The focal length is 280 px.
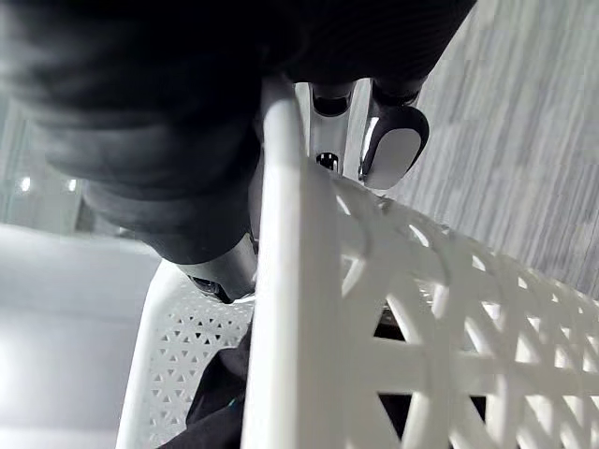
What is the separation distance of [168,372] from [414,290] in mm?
231

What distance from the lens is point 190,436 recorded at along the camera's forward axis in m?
0.140

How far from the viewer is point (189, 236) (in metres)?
0.068

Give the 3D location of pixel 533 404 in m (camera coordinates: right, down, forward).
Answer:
(0.055, 0.039, 0.064)

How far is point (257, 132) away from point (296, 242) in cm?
2.5

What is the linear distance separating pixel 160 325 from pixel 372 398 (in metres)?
0.227

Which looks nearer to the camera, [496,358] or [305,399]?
[305,399]

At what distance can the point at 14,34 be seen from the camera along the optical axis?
0.035 metres

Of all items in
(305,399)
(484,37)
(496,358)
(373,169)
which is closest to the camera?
(305,399)

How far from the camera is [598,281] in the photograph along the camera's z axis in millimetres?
446

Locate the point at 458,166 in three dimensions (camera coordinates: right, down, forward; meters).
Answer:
(0.442, -0.183, 0.754)

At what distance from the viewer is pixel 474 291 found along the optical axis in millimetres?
68

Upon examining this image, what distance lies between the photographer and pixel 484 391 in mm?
56

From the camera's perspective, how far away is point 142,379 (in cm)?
22.0

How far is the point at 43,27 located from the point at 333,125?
0.084 metres

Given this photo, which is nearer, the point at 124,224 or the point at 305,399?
the point at 305,399

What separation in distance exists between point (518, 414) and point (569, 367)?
0.034m

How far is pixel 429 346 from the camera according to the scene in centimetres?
5.2

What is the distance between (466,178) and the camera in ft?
2.373

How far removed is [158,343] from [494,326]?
23.2cm

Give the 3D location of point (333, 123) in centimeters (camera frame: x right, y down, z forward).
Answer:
(1.5, -4.1, 10.3)

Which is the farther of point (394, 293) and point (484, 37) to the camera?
point (484, 37)

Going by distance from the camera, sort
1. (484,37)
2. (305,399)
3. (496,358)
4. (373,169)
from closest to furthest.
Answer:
(305,399) → (496,358) → (373,169) → (484,37)
